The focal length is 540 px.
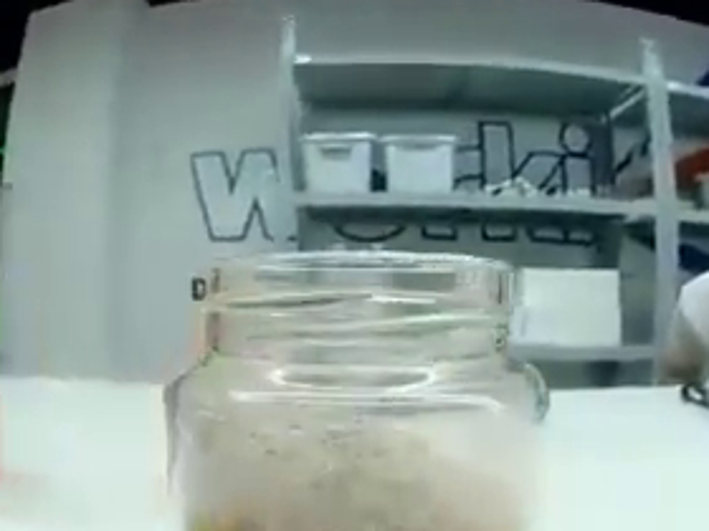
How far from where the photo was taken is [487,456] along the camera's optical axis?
0.259ft

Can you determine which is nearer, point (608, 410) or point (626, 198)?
point (608, 410)

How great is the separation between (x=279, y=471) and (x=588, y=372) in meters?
2.420

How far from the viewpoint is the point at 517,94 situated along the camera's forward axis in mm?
2194

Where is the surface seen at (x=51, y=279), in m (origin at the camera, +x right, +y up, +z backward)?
(-1.495, -0.044, -2.353)

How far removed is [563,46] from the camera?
2508 millimetres

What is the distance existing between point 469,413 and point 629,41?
10.216 feet

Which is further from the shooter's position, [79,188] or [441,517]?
[79,188]

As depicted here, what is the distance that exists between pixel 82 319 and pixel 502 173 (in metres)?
2.141

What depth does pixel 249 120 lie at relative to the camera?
256.1cm

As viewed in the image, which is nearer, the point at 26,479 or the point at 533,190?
the point at 26,479

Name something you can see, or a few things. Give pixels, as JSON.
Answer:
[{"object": "clear glass jar", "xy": [353, 514]}]

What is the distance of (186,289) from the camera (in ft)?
8.314

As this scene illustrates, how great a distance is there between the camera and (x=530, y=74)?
1.961 meters

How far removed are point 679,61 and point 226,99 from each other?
2.498 metres

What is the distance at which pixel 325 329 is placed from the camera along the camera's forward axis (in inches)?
3.31

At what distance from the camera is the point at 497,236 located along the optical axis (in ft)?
8.044

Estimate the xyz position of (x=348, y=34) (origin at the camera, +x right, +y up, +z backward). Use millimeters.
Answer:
(-32, 1191, -2565)
